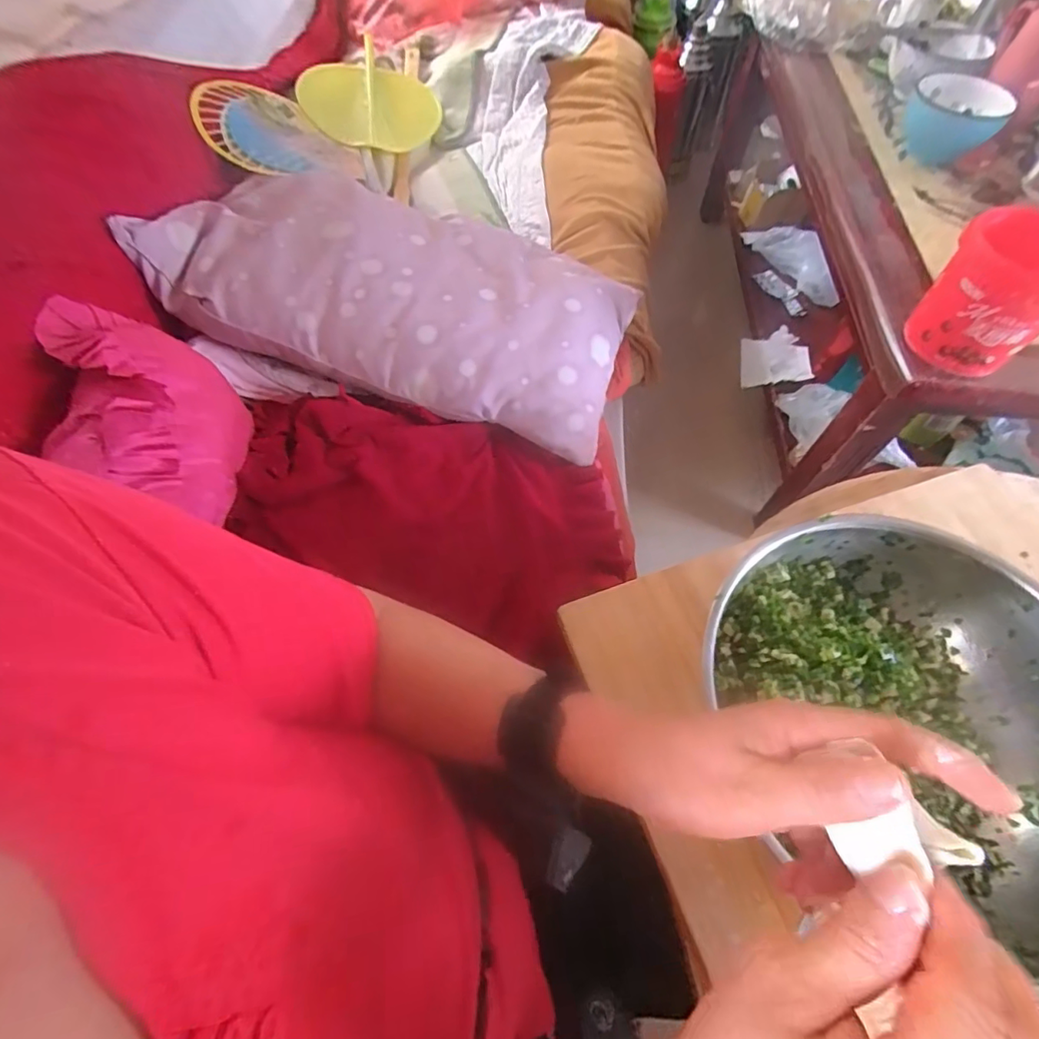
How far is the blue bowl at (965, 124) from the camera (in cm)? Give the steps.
Edges: (902, 114), (1013, 113)
Actual size ≈ 17.9 cm
Size in the image = √((1013 - 902)² + (114 - 113)²) = 111 px
Focal length ≈ 530 px
Distance = focal length · actual size / size in the image = 530 · 17.9 / 111 = 85.5 cm
